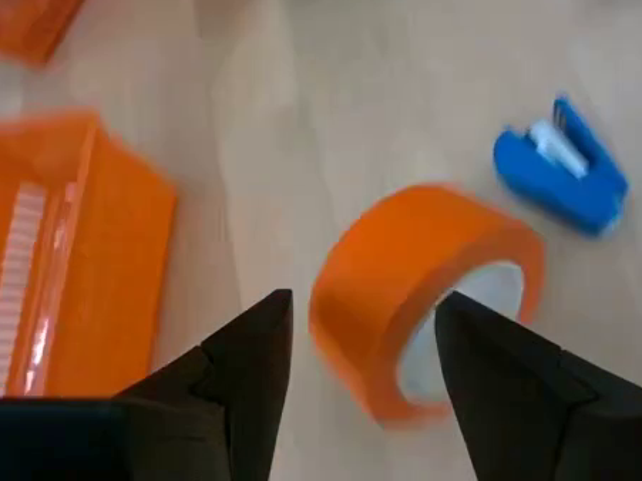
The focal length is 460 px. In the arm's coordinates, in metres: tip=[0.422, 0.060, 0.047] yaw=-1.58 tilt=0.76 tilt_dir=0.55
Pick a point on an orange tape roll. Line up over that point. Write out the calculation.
Orange tape roll: at (422, 296)
Where the gripper would land: (362, 309)
Offset right in the picture ≈ 0.015 m
Offset up in the picture ≈ 0.001 m
Picture right, in the arm's axes = (cos(yaw), sin(yaw)) = (cos(-1.58), sin(-1.58)) = (-0.009, -1.000)
Picture up, in the arm's axes = (-sin(yaw), cos(yaw)) = (1.000, -0.009)
Move = offset right · picture right + offset up · picture up = 0.015 · (-0.009, -1.000) + 0.001 · (1.000, -0.009) = (0.001, -0.015) m
Goal = tip + move = (0.422, 0.060) + (0.001, -0.015) = (0.423, 0.045) m
Distance to move = √(0.001² + (-0.015)²) = 0.015 m
Lined up already (within 0.02 m)? 0.015 < 0.02, so yes
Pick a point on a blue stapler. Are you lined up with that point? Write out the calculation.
Blue stapler: at (560, 182)
Where the gripper would land: (362, 309)
Offset right in the picture ≈ 0.047 m
Offset up in the picture ≈ 0.035 m
Picture right, in the arm's axes = (cos(yaw), sin(yaw)) = (cos(-1.58), sin(-1.58)) = (-0.009, -1.000)
Picture up, in the arm's axes = (-sin(yaw), cos(yaw)) = (1.000, -0.009)
Move = offset right · picture right + offset up · picture up = 0.047 · (-0.009, -1.000) + 0.035 · (1.000, -0.009) = (0.035, -0.047) m
Goal = tip + move = (0.422, 0.060) + (0.035, -0.047) = (0.457, 0.013) m
Distance to move = √(0.035² + (-0.047)²) = 0.059 m
Lined up (within 0.02 m)? 0.059 ≥ 0.02, so no
